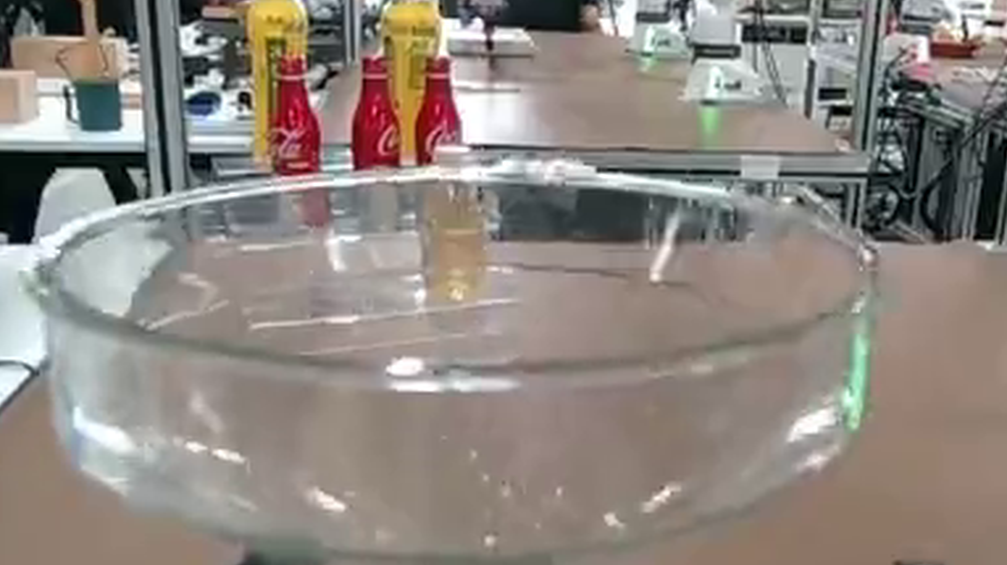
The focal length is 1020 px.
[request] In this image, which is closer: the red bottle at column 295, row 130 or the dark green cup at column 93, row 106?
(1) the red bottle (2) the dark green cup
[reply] (1)
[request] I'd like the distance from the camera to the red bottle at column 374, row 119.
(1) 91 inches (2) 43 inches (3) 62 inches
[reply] (2)
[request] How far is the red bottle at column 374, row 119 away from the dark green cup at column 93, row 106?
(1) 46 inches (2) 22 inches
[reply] (1)
